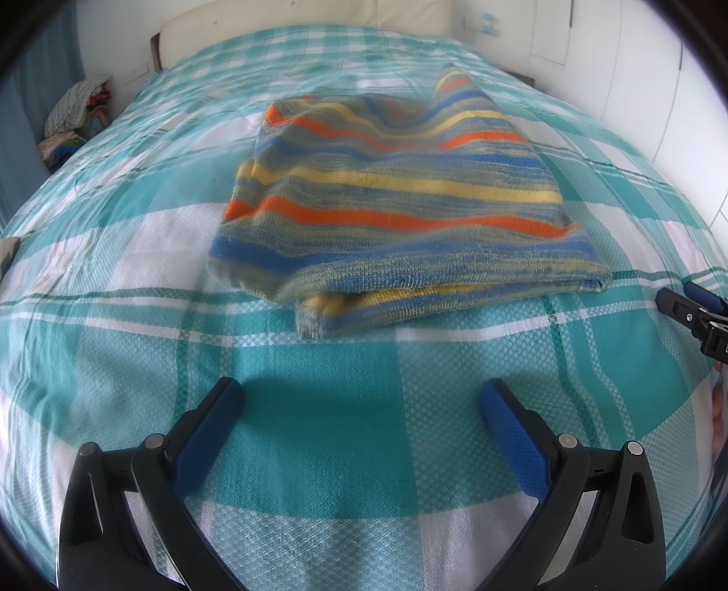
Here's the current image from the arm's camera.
Locate the bedspread and estimate the distance from the camera (cm). -> (137, 255), 12.9 centimeters
